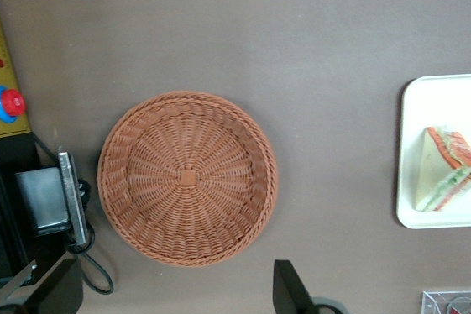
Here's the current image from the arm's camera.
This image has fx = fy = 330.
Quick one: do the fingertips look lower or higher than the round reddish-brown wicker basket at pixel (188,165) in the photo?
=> Lower
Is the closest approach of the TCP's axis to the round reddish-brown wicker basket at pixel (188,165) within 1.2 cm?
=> No
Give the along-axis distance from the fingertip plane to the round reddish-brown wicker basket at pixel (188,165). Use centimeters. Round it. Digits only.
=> 39
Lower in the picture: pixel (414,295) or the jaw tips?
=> Pixel (414,295)
